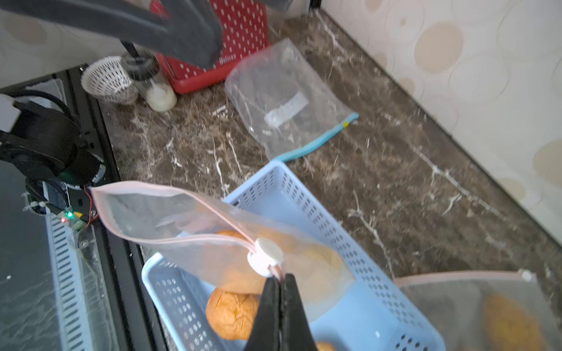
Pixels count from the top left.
depth of the empty blue-zip bag located at (283, 102)
I need it in meters.
Answer: about 0.498 m
depth of the spot at (425, 180)
I need it in meters.
Answer: about 0.439 m
depth of the spot at (455, 198)
I need it in meters.
Answer: about 0.427 m
depth of the spot at (246, 245)
I need it in meters.
Answer: about 0.103 m
depth of the spot at (378, 253)
I need it in meters.
Answer: about 0.373 m
depth of the spot at (484, 63)
I need it in meters.
Answer: about 0.414 m
